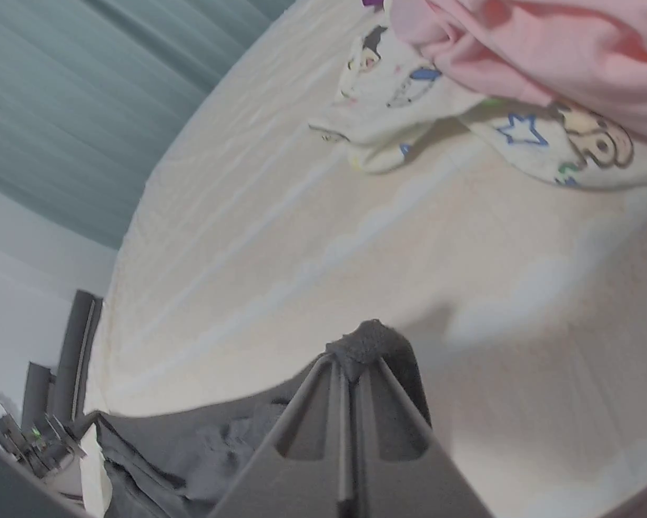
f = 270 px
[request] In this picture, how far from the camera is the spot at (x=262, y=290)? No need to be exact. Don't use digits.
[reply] twenty-one centimetres
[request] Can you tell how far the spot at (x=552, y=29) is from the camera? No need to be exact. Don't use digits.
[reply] five centimetres
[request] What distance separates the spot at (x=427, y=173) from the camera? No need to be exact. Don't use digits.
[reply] fourteen centimetres
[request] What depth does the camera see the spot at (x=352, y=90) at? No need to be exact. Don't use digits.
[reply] sixteen centimetres
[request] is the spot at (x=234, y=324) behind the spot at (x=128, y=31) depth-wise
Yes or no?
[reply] no
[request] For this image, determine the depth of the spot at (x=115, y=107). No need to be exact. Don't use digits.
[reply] one hundred eighteen centimetres
